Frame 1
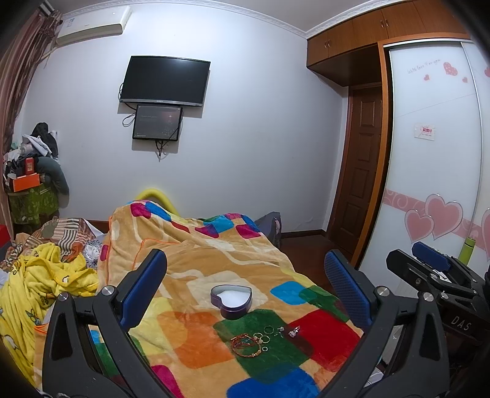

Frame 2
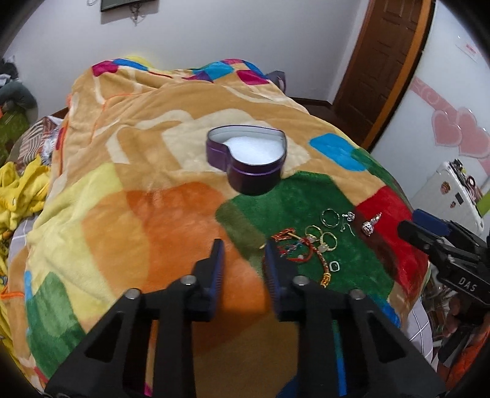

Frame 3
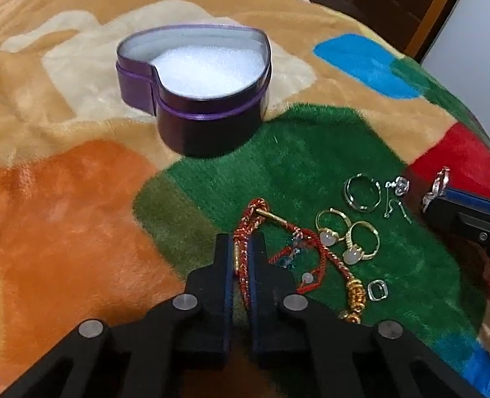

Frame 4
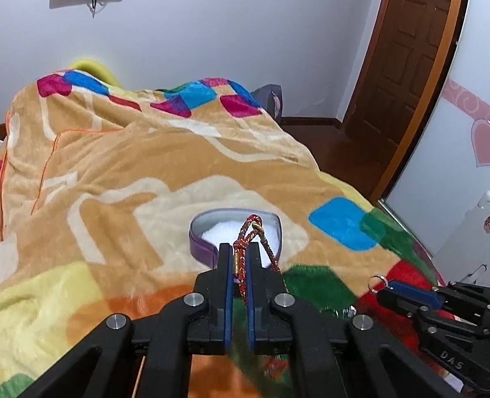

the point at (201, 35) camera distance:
4.0 feet
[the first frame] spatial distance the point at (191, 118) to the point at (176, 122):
0.5 feet
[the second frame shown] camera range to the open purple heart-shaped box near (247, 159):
0.6 feet
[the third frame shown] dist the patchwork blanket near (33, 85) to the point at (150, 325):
0.6 feet
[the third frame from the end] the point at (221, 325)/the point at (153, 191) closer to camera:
The point at (221, 325)
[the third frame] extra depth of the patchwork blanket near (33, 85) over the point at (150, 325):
0.3 feet
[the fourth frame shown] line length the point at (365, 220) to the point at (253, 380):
0.9 feet
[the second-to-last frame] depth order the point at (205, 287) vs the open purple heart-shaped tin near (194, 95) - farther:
The open purple heart-shaped tin near (194, 95)
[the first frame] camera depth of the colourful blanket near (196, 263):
1.7 feet
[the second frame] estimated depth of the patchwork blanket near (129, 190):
0.5 feet
